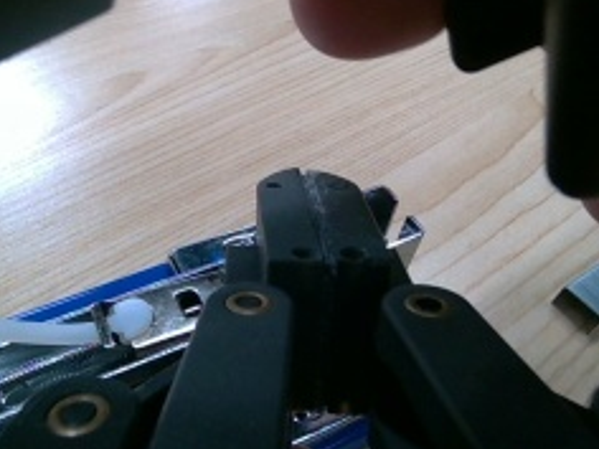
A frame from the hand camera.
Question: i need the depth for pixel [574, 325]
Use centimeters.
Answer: 15.9 cm

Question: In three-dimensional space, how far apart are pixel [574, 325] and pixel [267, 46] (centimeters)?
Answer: 15.8 cm

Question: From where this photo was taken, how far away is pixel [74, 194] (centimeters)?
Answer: 16.0 cm

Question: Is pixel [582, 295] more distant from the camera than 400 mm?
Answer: no

